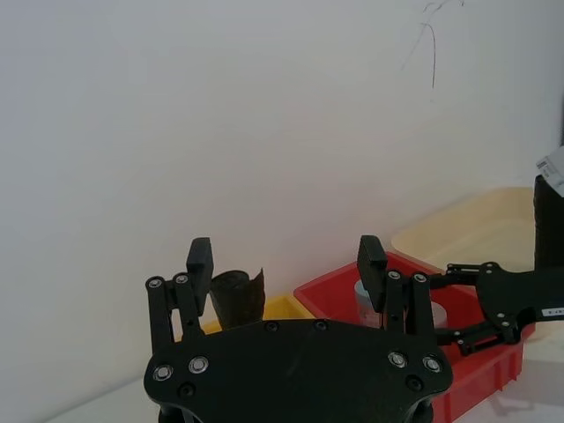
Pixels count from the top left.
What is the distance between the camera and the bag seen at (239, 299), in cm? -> 36.1
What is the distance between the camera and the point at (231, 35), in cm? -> 46.2
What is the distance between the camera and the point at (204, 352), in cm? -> 10.5
